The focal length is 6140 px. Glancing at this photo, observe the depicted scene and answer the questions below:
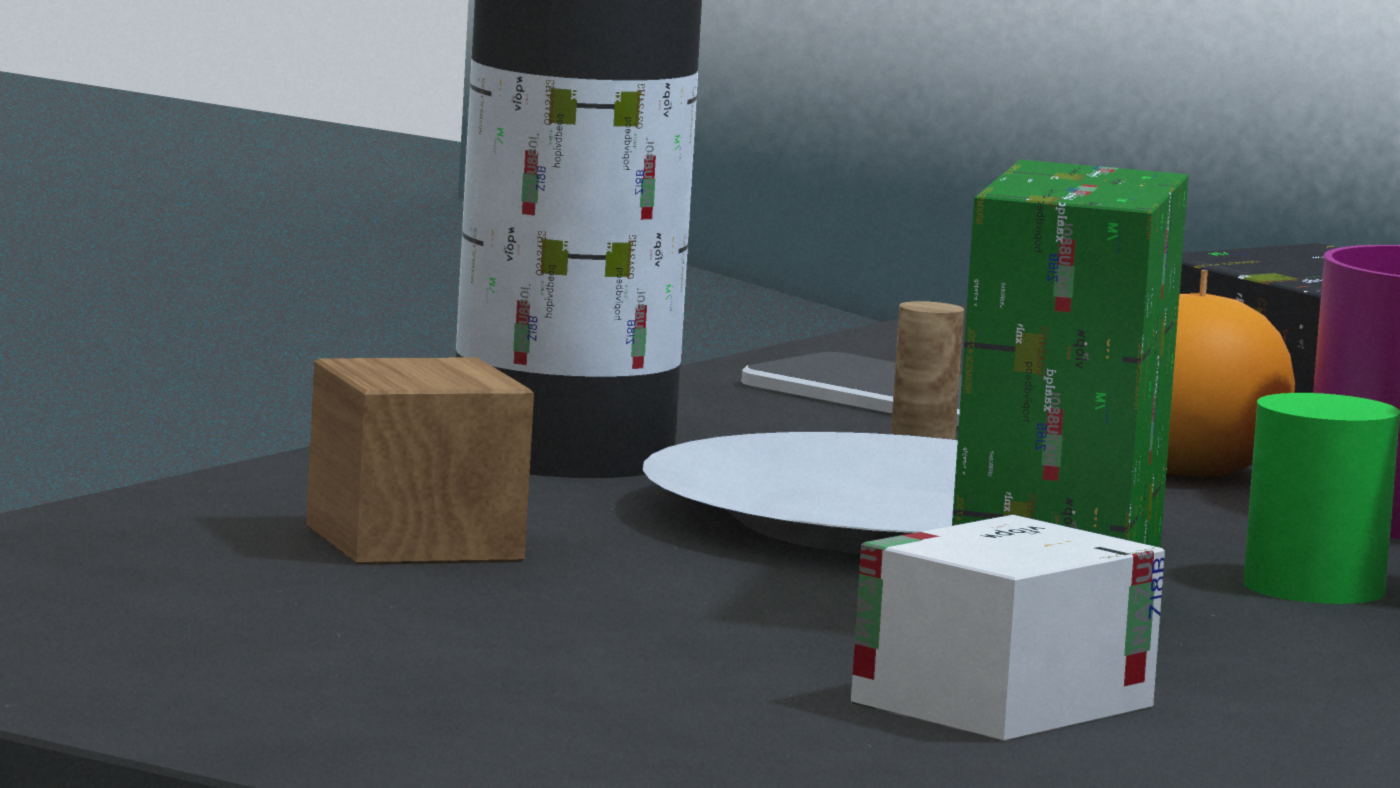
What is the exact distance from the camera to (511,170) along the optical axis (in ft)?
7.73

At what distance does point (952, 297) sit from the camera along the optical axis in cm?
668.2

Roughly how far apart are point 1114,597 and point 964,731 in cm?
7.0

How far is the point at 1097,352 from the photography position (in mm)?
2107

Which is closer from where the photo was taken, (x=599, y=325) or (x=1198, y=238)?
(x=599, y=325)

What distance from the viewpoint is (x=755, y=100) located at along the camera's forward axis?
6.97m

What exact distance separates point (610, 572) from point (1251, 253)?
1.656 feet

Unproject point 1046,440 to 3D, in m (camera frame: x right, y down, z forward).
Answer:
(0.119, 0.016, 2.116)

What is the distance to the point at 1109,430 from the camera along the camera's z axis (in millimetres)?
2111

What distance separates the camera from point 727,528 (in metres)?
2.29

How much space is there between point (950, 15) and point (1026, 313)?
4.57 metres

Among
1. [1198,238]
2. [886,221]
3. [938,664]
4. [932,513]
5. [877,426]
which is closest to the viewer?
[938,664]

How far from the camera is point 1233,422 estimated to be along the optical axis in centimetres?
241.0

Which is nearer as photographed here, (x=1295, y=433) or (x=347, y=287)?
(x=1295, y=433)

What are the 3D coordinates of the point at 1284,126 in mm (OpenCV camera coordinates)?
(591, -270, 6207)

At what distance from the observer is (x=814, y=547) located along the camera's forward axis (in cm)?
226.8

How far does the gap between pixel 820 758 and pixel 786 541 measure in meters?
0.33

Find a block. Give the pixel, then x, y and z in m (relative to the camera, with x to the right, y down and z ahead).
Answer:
[419,460], at (-0.100, 0.024, 2.191)
